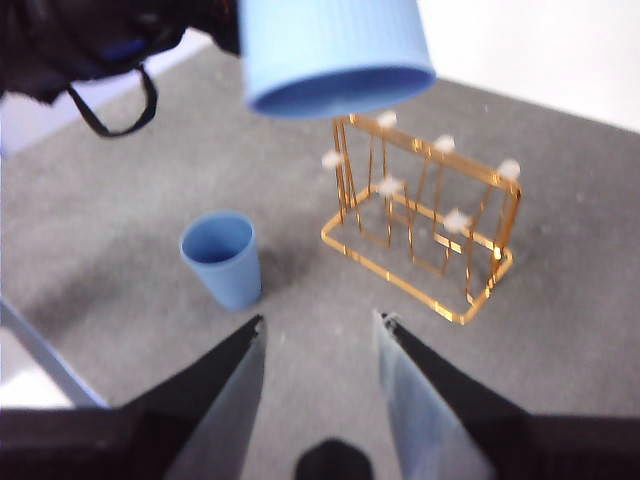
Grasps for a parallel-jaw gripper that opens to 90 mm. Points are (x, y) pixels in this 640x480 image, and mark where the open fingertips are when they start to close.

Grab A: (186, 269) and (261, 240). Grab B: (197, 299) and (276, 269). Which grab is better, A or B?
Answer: A

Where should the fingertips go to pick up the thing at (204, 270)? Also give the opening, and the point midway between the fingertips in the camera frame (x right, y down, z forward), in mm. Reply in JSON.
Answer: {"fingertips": [[186, 270], [260, 239]], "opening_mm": 90, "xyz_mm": [-119, 19, 520]}

